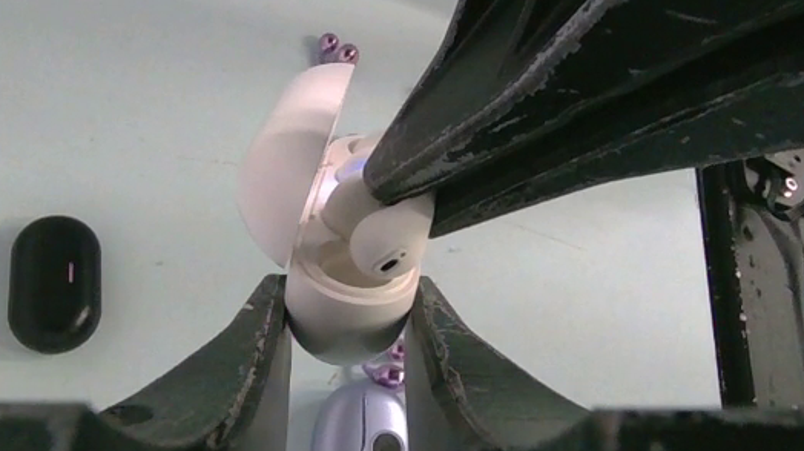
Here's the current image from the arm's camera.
Query: between the open white charging case seen at [344, 327] and the shut black case seen at [56, 281] which is further from camera
Result: shut black case
Query: Could you tell me how long the shut black case seen at [56, 281] is in the real world, in centimetres? Digits only.
Result: 6.5
Query: Estimate, in the real 3D scene, the distance from the shut black case seen at [56, 281] to the open white charging case seen at [344, 327]. Report lengths in centimetres. Digits only.
Result: 23.0
